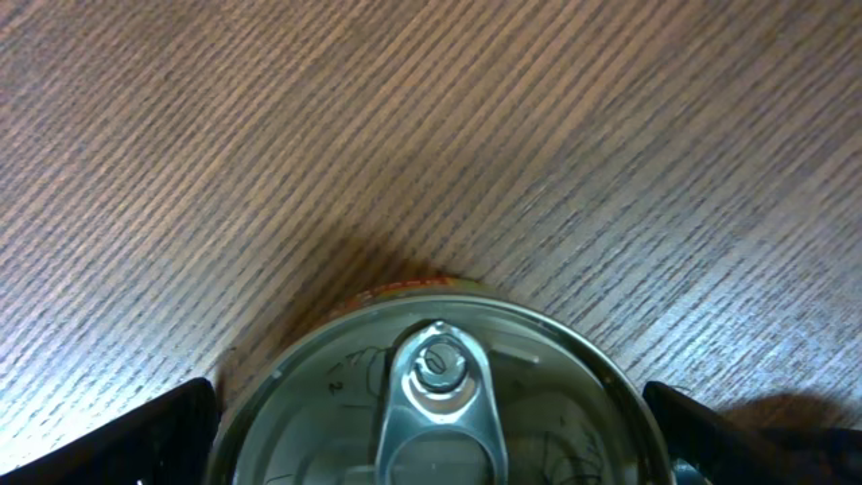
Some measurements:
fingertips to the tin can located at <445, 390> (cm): 2.4
